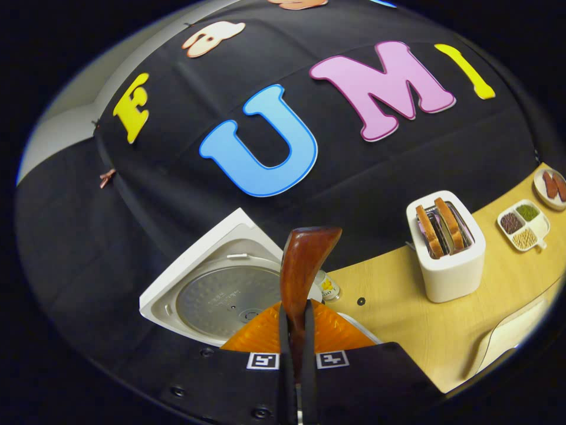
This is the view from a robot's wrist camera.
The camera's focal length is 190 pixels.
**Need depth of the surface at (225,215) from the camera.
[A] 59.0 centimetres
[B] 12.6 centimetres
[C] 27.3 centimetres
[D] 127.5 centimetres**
A

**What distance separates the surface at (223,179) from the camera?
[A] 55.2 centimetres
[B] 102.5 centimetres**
A

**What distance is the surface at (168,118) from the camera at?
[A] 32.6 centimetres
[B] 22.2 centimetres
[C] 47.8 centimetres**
C

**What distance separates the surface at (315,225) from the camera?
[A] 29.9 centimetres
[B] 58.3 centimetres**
B

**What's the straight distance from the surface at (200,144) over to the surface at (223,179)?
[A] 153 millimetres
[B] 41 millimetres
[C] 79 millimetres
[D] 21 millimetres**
A

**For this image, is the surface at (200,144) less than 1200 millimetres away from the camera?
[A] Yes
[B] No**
A

